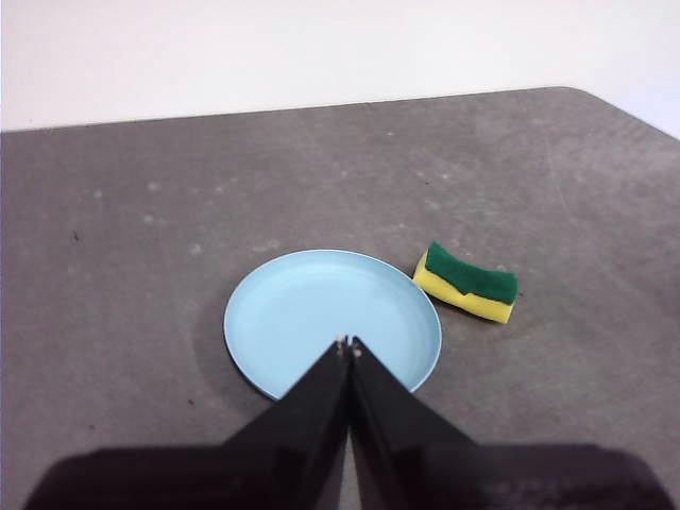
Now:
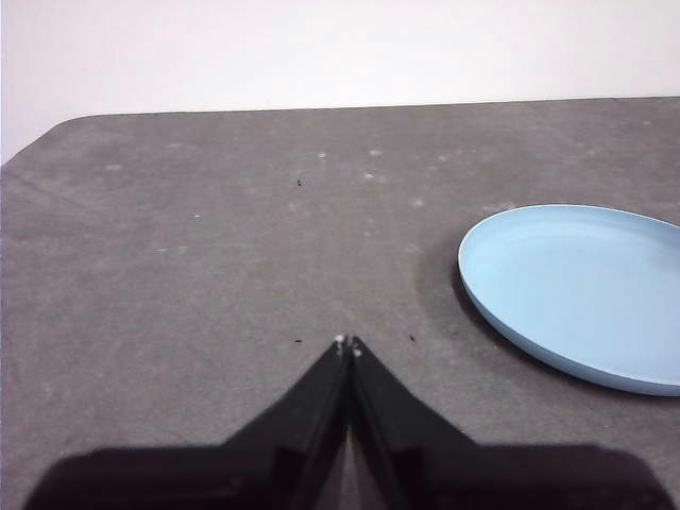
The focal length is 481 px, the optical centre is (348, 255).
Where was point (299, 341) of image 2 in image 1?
[92, 427]
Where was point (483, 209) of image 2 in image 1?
[253, 251]
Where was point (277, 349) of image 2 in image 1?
[73, 440]
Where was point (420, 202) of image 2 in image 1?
[198, 248]
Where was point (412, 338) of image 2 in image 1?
[191, 402]
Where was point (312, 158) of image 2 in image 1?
[89, 200]
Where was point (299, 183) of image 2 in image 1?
[76, 236]
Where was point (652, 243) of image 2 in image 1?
[372, 276]
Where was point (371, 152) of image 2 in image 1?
[150, 186]
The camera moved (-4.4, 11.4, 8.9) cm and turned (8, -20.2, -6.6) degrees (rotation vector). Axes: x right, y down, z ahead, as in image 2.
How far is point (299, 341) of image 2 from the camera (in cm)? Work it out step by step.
Same point in image 1: (92, 427)
Lens distortion: small
With the camera's turn undone = (92, 427) rotated by (-8, 20.2, 6.6) degrees = (254, 461)
Parallax in y = 461 - 341 = 120 px
Pixels from centre = 461 - 255 = 206 px
Depth = (focal length * move down - pixels from centre * move ahead) / parallax = (481 * 11.4 - 206 * 8.9) / 120 = (5483.4 - 1833.4) / 120 = 3650 / 120 = 30.4 cm
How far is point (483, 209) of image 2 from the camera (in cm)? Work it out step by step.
Same point in image 1: (253, 251)
Lens distortion: small
With the camera's turn undone = (253, 251) rotated by (-8, 20.2, 6.6) degrees = (421, 318)
Parallax in y = 318 - 209 = 109 px
Pixels from centre = 318 - 255 = 63 px
Depth = (focal length * move down - pixels from centre * move ahead) / parallax = (481 * 11.4 - 63 * 8.9) / 109 = (5483.4 - 560.7) / 109 = 4922.7 / 109 = 45.2 cm
